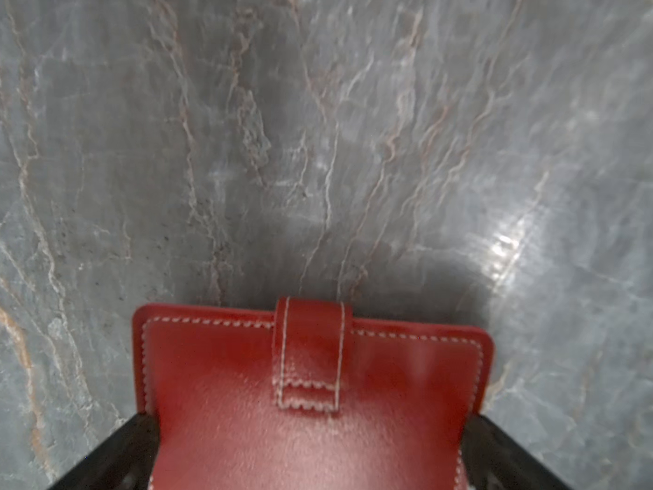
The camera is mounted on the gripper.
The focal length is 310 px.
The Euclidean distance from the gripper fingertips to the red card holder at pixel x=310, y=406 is 0.9 centimetres.
